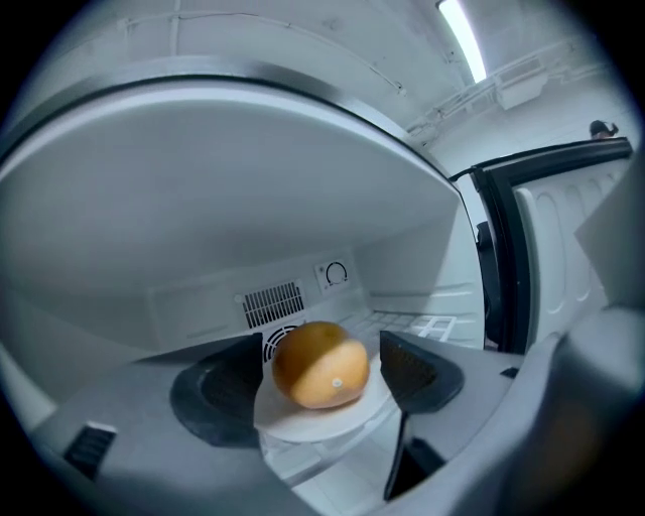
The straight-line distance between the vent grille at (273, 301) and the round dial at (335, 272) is twelve centimetres.
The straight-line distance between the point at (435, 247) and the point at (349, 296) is seventeen centimetres.
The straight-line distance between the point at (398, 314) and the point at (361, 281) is ten centimetres.
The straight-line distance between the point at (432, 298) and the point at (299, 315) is twenty centimetres.
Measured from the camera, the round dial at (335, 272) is twenty-eight centimetres away.
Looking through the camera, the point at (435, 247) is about seventeen centimetres away.
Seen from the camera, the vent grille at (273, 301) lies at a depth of twenty-two centimetres.
